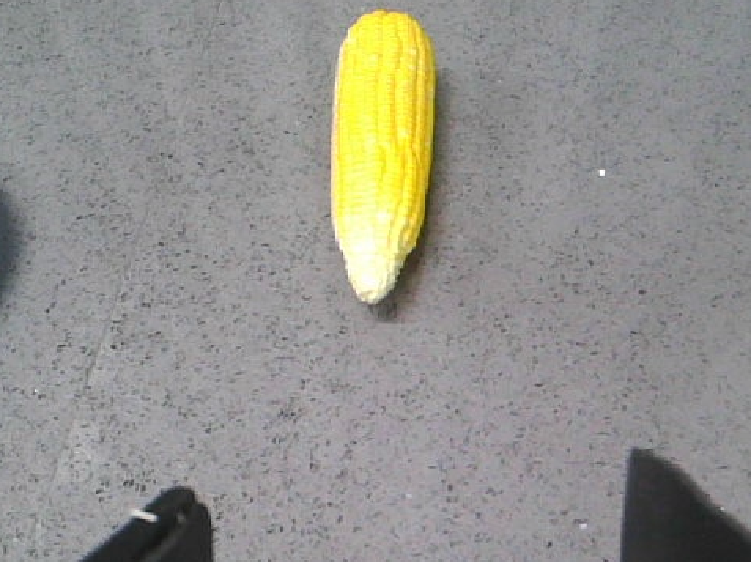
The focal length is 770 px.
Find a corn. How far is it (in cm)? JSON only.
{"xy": [386, 76], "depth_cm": 37.6}
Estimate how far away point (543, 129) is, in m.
0.425
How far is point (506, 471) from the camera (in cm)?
29.9
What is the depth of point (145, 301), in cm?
34.8
